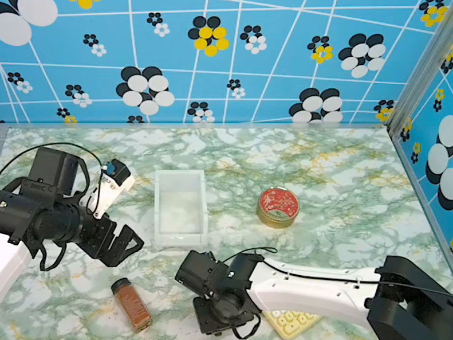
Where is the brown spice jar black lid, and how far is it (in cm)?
(140, 320), 84.1 cm
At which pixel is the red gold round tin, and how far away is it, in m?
(277, 207), 1.004 m
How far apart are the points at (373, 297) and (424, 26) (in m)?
0.82
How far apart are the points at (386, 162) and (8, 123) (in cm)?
108.3
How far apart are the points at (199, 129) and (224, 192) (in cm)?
23.2
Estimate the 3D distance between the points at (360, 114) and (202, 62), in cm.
50.3
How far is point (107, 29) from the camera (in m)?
1.03
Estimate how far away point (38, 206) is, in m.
0.51
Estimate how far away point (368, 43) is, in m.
1.06
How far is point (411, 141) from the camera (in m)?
1.19
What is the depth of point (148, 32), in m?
1.05
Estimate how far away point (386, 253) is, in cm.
96.7
